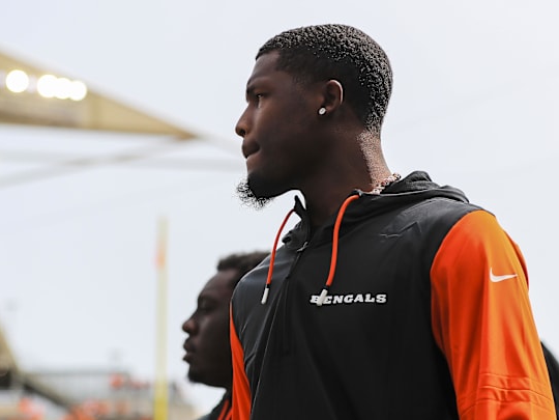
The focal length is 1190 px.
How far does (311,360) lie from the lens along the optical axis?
220cm

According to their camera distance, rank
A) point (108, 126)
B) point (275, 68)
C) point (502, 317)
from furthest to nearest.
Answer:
point (108, 126) → point (275, 68) → point (502, 317)

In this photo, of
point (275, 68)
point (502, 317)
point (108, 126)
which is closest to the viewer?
point (502, 317)

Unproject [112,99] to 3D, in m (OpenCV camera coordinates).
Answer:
(-3.77, -2.50, 26.84)

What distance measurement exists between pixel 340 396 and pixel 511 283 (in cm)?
38

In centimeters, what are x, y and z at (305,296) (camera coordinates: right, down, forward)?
(5, 17, 228)

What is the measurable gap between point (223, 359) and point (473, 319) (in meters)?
2.19

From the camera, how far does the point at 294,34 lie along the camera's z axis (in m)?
2.50

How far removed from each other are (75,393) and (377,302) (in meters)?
32.8

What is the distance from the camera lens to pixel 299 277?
2318mm

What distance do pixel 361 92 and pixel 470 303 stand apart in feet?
1.88

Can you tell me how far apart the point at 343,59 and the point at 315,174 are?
0.24 m

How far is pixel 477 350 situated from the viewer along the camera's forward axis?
2044mm

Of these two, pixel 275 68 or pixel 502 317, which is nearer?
pixel 502 317

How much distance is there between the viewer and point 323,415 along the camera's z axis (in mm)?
2157

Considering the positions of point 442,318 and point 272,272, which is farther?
point 272,272

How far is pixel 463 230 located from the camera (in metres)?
2.13

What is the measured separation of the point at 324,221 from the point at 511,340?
1.78 ft

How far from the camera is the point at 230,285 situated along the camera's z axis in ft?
14.4

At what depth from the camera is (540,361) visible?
208 cm

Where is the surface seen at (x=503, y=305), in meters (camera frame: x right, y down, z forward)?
(0.39, 0.17, 2.07)

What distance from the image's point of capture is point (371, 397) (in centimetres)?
214
